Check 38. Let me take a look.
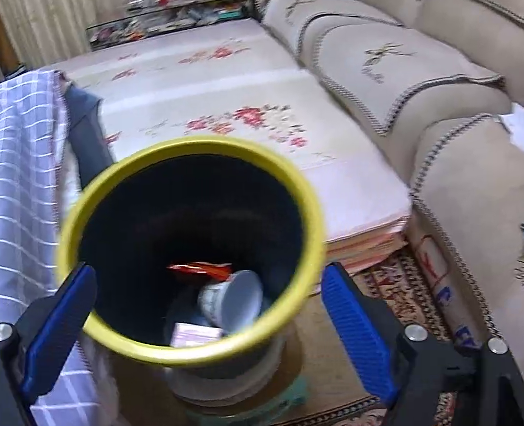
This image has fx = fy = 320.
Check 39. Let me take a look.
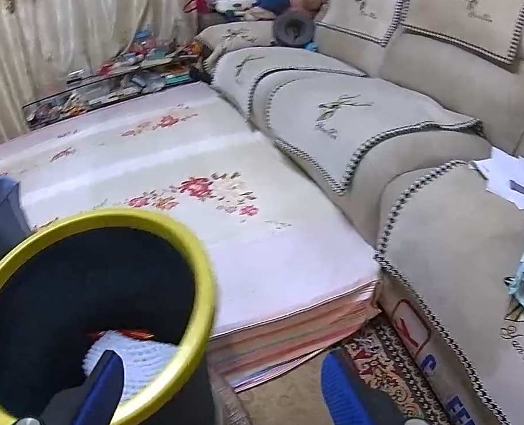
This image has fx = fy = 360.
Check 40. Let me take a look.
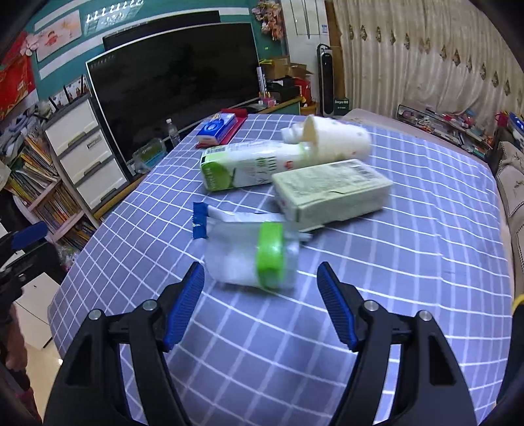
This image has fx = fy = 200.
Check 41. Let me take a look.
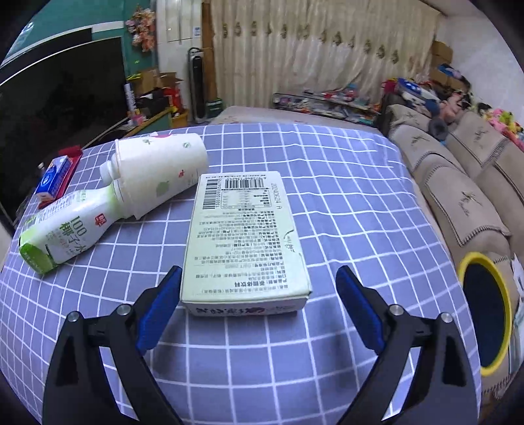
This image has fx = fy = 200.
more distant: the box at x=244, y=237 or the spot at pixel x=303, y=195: The spot at pixel x=303, y=195.
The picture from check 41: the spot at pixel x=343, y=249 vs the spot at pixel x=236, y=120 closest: The spot at pixel x=343, y=249.
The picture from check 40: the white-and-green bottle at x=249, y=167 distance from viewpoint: 24 centimetres.
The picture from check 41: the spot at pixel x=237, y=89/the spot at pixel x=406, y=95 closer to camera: The spot at pixel x=406, y=95.
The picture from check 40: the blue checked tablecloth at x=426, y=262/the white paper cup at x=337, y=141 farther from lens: The white paper cup.
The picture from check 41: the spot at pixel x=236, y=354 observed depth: 10 centimetres.
